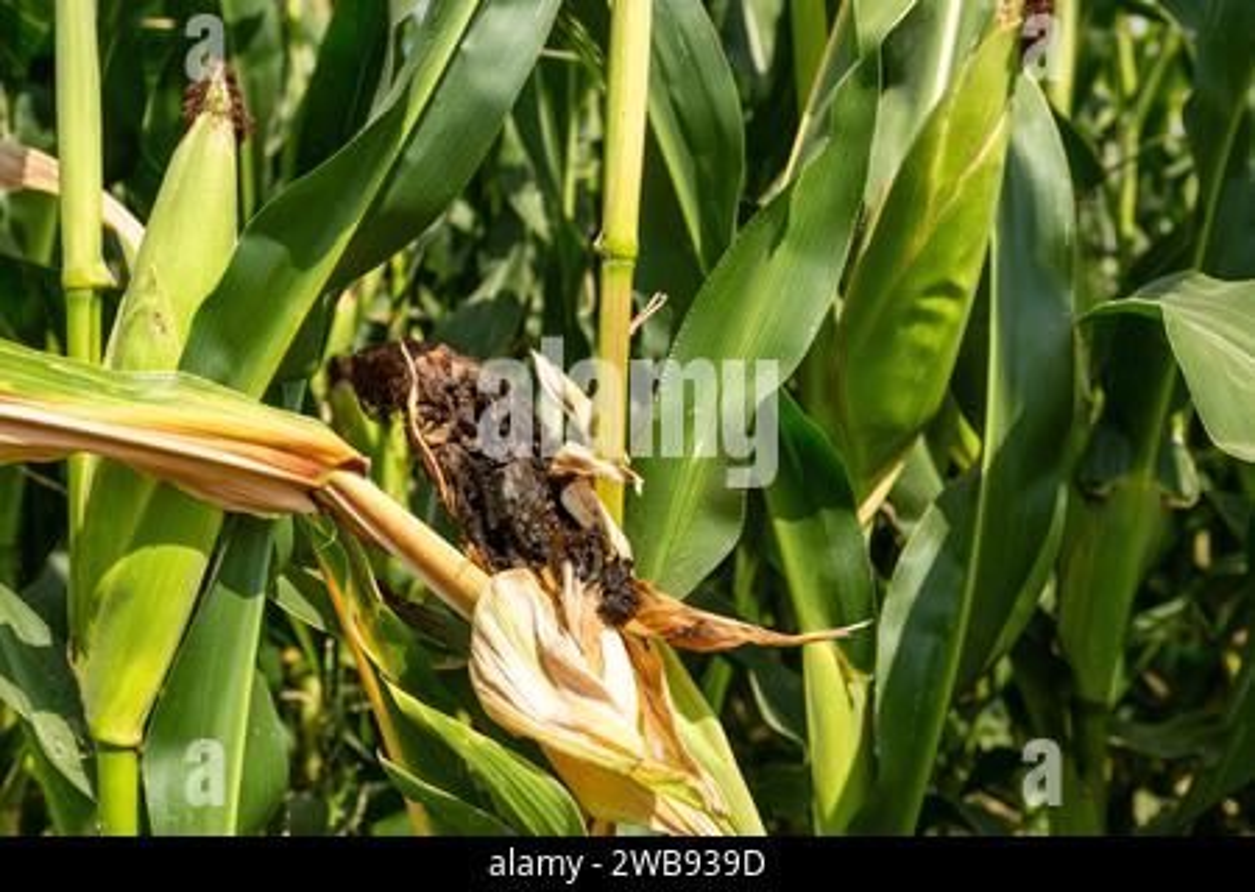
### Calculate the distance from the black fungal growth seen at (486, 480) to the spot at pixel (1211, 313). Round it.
32cm.

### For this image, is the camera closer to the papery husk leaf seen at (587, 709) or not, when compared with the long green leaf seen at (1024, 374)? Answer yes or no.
Yes.

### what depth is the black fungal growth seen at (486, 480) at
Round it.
111cm.

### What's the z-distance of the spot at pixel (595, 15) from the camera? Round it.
125cm.

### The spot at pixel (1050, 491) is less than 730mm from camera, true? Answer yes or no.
No.

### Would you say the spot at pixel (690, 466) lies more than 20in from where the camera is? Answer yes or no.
Yes.

